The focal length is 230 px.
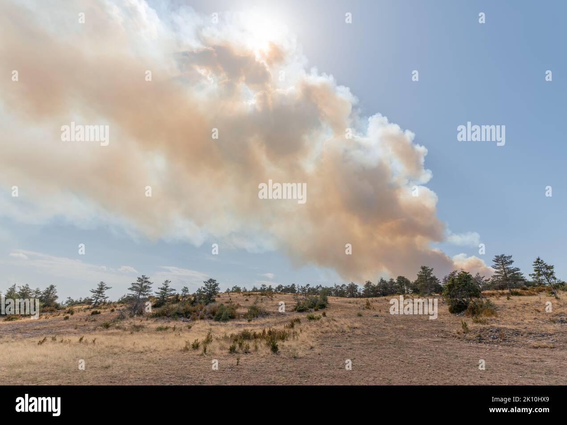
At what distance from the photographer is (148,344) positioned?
1708cm

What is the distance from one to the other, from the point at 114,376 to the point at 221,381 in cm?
490

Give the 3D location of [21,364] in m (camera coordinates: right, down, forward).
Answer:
(-13.60, 7.87, 12.02)

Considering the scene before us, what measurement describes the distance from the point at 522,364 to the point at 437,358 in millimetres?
3431

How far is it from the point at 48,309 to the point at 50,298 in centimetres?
1203

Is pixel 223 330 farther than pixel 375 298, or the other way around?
pixel 375 298

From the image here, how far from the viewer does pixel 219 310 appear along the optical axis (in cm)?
3522

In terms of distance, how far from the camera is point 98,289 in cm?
5882

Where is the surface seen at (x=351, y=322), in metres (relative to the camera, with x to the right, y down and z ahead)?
(7.15, 11.57, 24.68)

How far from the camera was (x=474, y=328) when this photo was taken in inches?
737

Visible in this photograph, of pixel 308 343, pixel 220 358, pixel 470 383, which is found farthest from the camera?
pixel 308 343

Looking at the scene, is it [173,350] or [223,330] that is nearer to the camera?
[173,350]

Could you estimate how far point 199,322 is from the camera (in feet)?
101

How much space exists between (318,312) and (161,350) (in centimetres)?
2294

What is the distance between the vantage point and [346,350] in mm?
14356

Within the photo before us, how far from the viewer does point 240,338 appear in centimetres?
1832

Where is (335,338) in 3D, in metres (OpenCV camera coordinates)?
(4.05, 9.88, 18.32)

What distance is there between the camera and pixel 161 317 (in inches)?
1355

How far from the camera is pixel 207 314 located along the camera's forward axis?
3577 cm

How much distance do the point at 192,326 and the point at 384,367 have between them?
23.9 m

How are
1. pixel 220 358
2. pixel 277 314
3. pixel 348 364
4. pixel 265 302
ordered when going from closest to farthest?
pixel 348 364 < pixel 220 358 < pixel 277 314 < pixel 265 302

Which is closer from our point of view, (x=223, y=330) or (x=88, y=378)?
(x=88, y=378)
